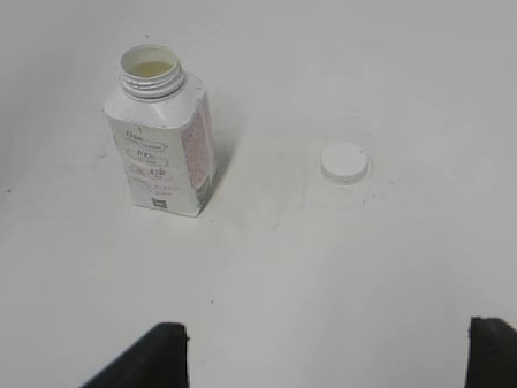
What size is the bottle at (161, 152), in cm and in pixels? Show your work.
Physical size ≈ 12.2 cm
Opposite edges: (148, 45), (169, 211)
Size in the image = sqrt((169 - 148)^2 + (211 - 45)^2) = 167 px
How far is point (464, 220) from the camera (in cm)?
44.5
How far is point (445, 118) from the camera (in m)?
0.516
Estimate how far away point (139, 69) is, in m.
0.349
